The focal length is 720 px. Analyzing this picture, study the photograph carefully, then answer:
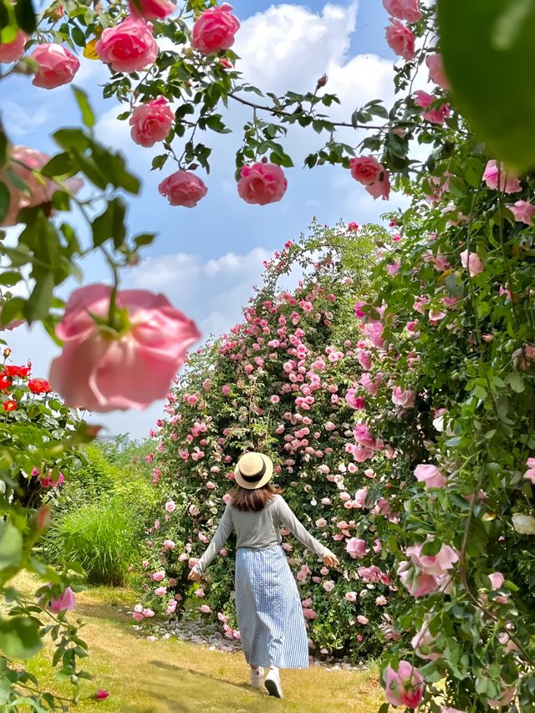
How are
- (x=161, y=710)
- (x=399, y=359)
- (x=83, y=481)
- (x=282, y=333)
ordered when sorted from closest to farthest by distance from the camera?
(x=399, y=359) < (x=161, y=710) < (x=282, y=333) < (x=83, y=481)

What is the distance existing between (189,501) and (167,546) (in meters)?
0.40

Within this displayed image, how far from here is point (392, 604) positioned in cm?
331

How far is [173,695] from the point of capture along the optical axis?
4.29 metres

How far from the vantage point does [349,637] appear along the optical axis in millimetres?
5133

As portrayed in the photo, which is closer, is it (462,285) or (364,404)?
(462,285)

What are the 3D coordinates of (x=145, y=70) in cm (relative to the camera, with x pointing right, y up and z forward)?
(-28, 65, 164)

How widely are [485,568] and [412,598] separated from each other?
3.02 feet

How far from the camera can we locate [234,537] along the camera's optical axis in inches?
229

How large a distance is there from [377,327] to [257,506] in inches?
92.8

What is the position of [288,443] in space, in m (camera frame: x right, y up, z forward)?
(0.17, -0.68, 5.68)

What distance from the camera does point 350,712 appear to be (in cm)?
401

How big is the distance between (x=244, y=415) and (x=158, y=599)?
1.60 m

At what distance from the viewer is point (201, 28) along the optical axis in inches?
55.1

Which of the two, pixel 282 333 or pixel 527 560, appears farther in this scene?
pixel 282 333

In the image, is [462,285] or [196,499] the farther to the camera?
[196,499]

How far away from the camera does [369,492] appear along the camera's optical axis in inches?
105

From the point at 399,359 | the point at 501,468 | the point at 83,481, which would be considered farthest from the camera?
the point at 83,481

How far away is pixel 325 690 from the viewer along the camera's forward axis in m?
4.52

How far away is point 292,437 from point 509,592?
4.16m

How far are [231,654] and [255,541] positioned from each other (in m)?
1.19

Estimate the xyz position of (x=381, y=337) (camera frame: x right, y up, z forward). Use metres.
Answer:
(0.41, 0.07, 2.61)

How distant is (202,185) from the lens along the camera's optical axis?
1.53 meters
